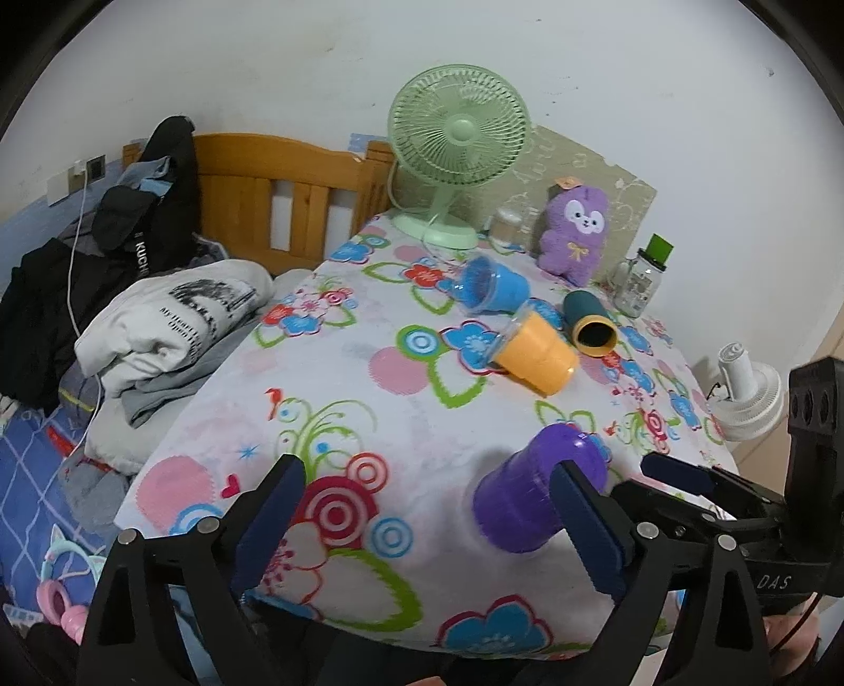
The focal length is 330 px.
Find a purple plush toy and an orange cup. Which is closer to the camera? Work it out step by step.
Purple plush toy: pixel (573, 241), depth ≈ 55.9 cm
Orange cup: pixel (528, 349), depth ≈ 29.2 cm
Compare the depths: 29.2 < 55.9
Answer: orange cup
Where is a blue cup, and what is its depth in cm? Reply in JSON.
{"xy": [488, 286], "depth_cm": 38.1}
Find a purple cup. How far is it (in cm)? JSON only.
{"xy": [514, 511], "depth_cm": 17.3}
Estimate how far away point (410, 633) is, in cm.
14.1
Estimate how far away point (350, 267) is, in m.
0.41
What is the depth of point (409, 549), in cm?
18.2
